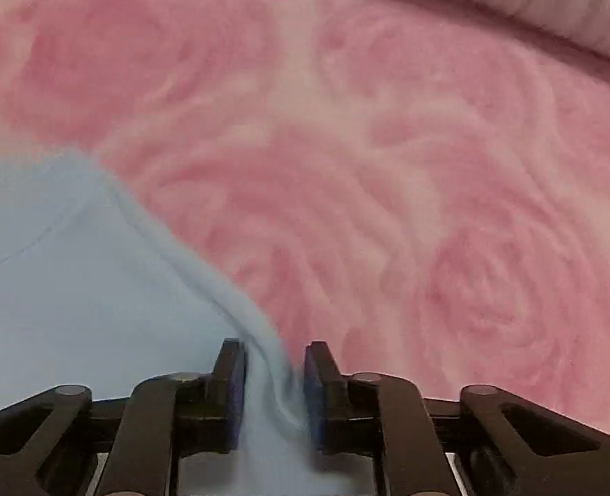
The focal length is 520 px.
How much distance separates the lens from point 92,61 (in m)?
0.21

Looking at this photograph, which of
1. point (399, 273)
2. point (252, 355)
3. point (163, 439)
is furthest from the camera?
point (399, 273)

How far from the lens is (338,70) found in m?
0.23

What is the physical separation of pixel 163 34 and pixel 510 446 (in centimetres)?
22.6

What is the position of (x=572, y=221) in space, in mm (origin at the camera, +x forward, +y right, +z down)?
(206, 117, -11)

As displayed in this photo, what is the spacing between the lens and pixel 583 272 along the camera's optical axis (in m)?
0.19

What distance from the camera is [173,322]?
0.457 ft

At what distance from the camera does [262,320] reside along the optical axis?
149 millimetres

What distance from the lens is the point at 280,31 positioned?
23.8 centimetres

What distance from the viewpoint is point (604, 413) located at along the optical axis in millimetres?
162

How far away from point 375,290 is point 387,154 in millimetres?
62

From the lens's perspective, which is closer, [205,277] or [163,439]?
[163,439]

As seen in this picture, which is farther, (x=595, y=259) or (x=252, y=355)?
(x=595, y=259)

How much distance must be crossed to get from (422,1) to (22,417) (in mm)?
286

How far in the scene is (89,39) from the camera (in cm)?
21.8

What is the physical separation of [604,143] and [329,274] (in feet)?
0.57

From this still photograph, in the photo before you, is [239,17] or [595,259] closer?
[595,259]

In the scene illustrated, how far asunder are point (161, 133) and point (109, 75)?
0.04 metres

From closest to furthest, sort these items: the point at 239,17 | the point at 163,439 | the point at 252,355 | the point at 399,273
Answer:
the point at 163,439 < the point at 252,355 < the point at 399,273 < the point at 239,17

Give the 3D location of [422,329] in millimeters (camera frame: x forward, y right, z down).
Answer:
(170, 40, 27)

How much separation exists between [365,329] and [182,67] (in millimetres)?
138

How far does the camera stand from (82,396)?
8.6cm

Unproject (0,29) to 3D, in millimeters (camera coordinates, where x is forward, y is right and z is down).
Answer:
(214, -154, -110)
